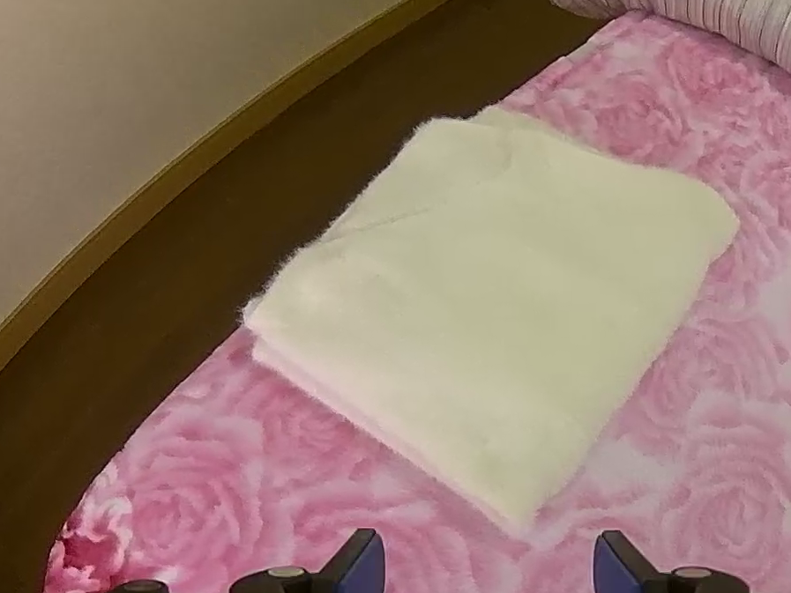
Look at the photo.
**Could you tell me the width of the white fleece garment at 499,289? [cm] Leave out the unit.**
22.9

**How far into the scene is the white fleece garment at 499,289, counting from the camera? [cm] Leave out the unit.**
42.2

